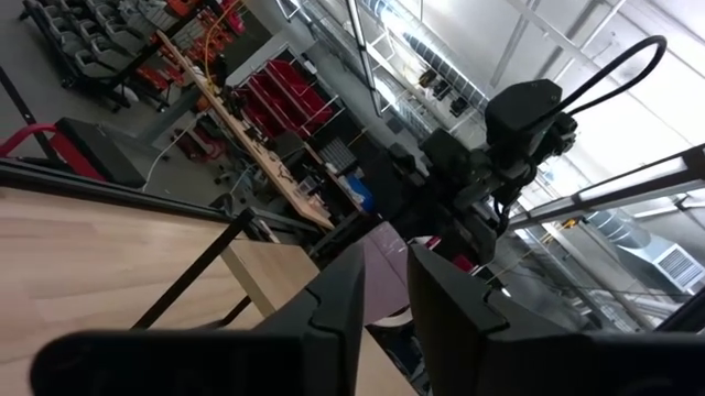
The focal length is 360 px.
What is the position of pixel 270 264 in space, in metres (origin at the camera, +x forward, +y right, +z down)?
(0.335, -0.079, 0.059)

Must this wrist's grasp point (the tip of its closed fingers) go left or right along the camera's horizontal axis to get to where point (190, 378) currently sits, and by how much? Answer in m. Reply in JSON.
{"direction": "left", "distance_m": 0.027}

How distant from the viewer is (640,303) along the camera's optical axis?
368.1 cm

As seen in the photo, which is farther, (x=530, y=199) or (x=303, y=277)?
(x=530, y=199)

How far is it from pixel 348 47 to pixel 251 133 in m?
2.781

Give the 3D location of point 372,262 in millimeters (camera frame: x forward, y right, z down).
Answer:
(345, 17, 59)

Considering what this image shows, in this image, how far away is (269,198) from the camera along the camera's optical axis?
357.8cm

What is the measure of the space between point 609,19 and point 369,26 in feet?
9.921

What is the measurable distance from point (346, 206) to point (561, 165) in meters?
2.262

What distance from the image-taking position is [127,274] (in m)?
0.394

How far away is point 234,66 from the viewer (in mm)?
4888

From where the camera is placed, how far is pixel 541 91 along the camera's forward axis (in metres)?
0.355

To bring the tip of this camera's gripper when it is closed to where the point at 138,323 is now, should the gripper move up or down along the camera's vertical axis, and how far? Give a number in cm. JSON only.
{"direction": "down", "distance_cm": 8.5}

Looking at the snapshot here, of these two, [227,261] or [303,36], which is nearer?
[227,261]

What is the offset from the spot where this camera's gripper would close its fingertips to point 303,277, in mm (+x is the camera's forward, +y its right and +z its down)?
(275, -66, 63)

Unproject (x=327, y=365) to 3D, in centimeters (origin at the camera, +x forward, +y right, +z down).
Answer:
(4.7, -0.4, 2.2)

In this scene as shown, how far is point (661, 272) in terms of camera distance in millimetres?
3185

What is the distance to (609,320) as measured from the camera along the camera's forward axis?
4.121 m

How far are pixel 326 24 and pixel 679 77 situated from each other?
3.916 metres

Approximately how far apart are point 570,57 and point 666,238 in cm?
200.2

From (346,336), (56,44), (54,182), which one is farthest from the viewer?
(56,44)

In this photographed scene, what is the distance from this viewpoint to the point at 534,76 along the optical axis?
10.570 feet

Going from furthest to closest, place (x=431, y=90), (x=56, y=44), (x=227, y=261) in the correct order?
(x=431, y=90)
(x=56, y=44)
(x=227, y=261)

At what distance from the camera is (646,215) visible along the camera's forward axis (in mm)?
3335

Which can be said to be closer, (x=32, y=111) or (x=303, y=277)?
(x=303, y=277)

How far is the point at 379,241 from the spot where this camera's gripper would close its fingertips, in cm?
23.7

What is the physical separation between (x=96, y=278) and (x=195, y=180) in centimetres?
320.6
